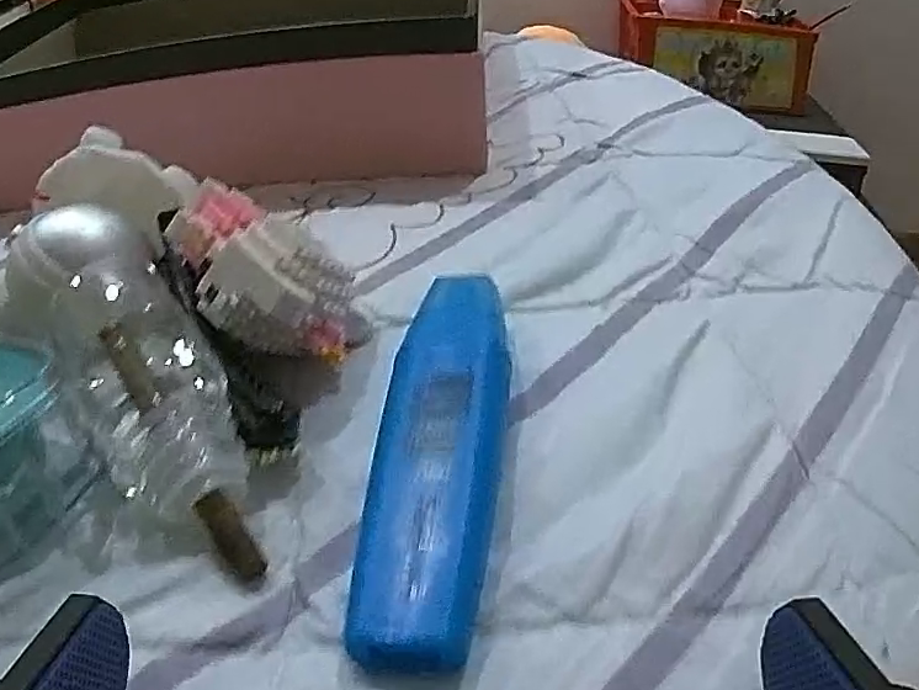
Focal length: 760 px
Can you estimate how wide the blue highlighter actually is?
Probably around 0.9 inches.
